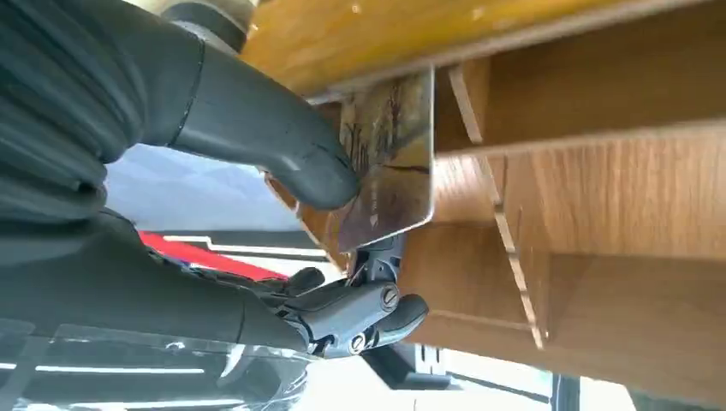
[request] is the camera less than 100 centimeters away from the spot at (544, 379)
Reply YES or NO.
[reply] NO
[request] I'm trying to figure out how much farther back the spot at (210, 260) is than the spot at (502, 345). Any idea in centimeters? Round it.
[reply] Approx. 59 centimeters
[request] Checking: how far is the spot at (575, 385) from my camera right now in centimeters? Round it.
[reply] Approx. 283 centimeters
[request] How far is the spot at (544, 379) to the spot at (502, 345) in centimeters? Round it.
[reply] Approx. 348 centimeters
